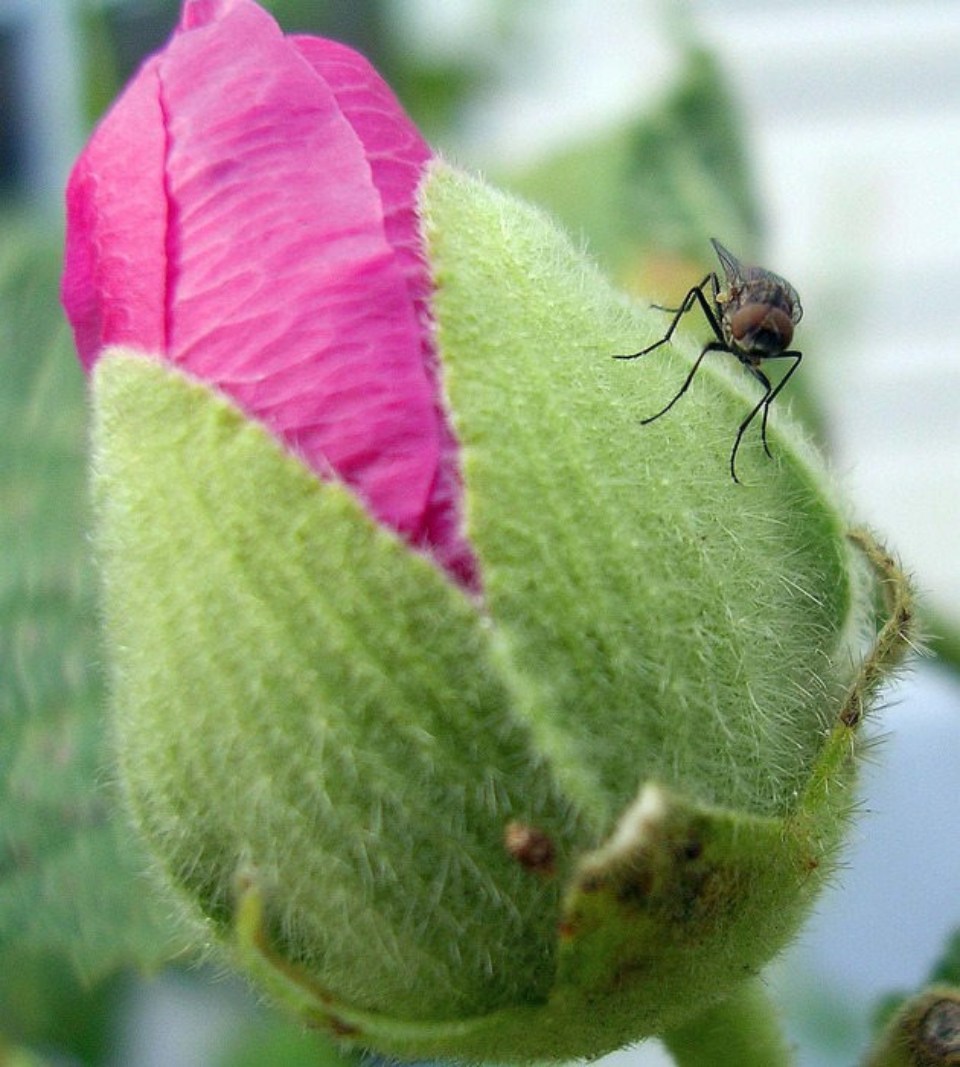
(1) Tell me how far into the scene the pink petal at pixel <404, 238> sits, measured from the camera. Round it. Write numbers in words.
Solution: five centimetres
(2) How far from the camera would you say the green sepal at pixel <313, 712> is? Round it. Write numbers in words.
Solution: five centimetres
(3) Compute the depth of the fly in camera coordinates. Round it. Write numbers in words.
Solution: six centimetres
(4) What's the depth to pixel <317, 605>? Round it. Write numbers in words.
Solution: five centimetres
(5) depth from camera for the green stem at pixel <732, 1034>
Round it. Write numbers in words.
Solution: six centimetres
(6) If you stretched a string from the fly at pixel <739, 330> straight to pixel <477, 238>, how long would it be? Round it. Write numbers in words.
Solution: one centimetre
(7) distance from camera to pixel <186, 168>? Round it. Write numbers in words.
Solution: five centimetres
